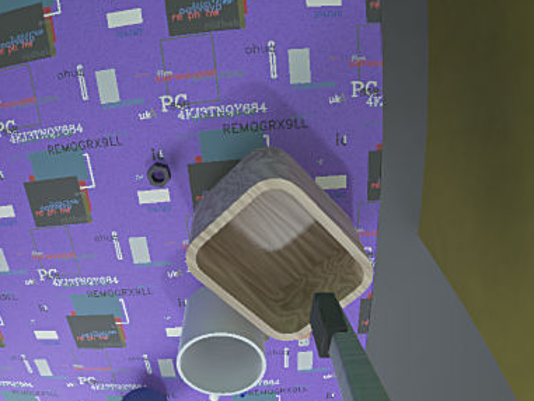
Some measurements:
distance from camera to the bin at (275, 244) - 44.0 centimetres
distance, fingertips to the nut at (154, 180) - 28.7 centimetres
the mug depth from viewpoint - 48.8 centimetres
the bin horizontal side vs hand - right
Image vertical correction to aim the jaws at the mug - down
